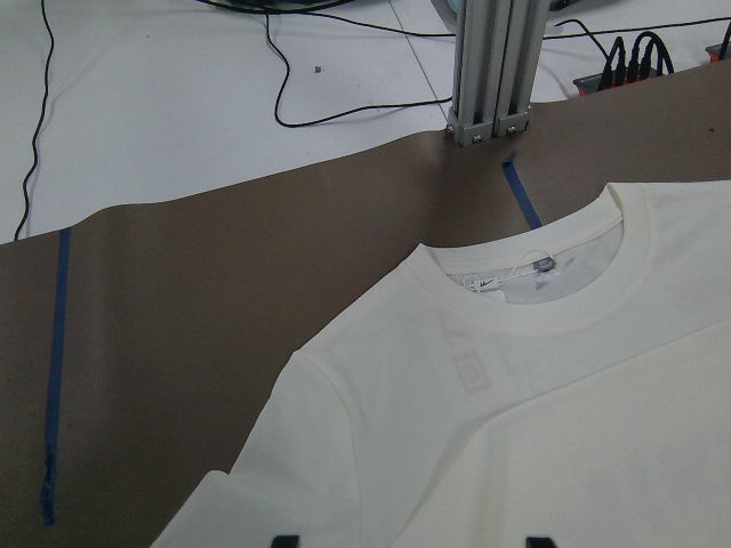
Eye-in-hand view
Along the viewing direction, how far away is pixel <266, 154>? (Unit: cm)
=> 65.3 cm
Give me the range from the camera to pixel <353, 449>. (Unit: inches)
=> 13.9 in
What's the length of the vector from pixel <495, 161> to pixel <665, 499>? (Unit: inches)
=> 11.4 in
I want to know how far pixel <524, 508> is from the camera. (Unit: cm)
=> 32.4 cm
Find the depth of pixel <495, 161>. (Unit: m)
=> 0.472 m
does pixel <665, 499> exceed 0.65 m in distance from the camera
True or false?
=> false
